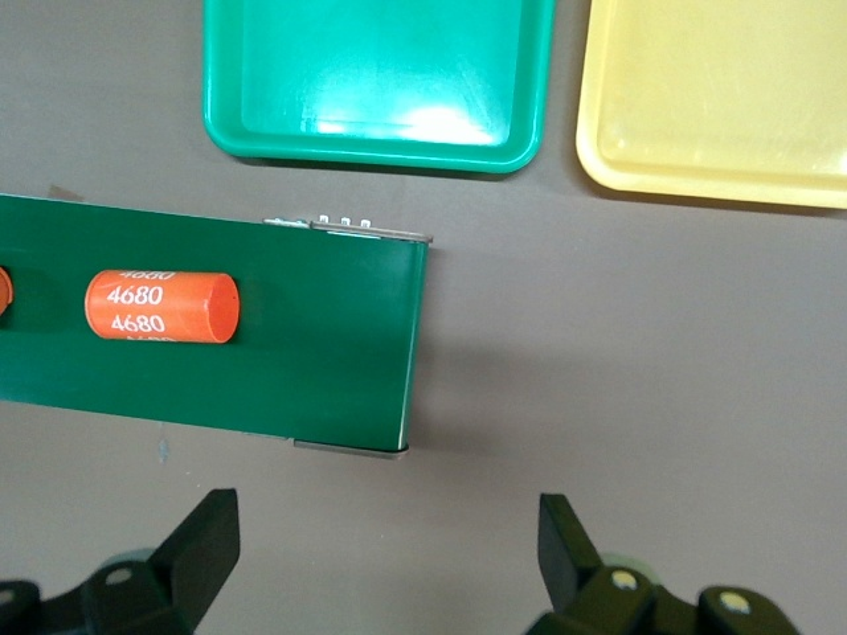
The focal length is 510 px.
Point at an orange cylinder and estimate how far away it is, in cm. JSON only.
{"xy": [130, 304], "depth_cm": 31.8}
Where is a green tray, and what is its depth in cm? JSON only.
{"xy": [410, 82], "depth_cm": 39.2}
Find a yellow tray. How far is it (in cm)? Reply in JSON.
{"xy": [712, 98], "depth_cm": 38.1}
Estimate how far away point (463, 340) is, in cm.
42.1
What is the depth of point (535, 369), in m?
0.421
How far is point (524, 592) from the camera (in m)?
0.453
